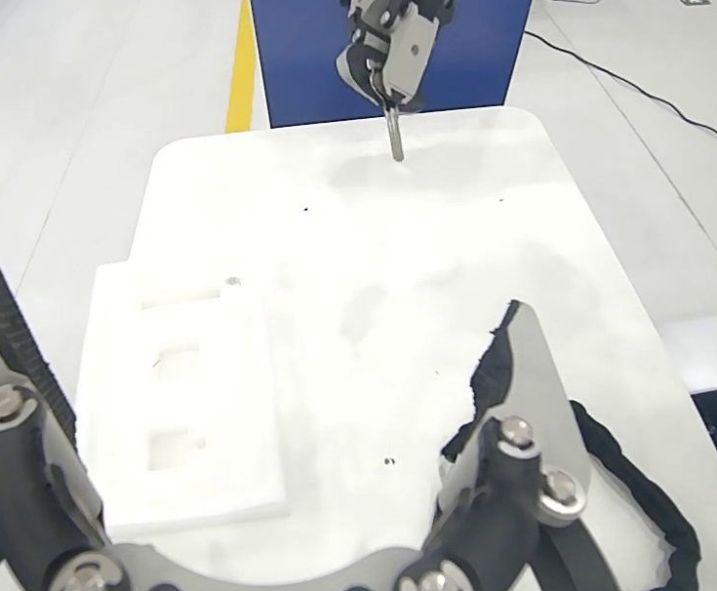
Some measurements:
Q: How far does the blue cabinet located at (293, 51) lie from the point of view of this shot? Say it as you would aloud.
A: Seven hundred thirteen millimetres
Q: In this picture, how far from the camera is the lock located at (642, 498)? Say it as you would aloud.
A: Four hundred twenty millimetres
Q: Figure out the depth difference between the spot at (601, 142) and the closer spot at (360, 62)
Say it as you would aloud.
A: One thousand three hundred fifty-six millimetres
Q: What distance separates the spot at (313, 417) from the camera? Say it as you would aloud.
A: Four hundred sixty-seven millimetres
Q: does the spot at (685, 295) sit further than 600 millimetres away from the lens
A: Yes
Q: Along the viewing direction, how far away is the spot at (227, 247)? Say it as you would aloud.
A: Five hundred ninety-five millimetres
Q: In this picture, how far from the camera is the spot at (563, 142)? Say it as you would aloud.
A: One thousand six hundred fifty-six millimetres
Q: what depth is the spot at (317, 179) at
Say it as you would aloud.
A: Six hundred seventy millimetres
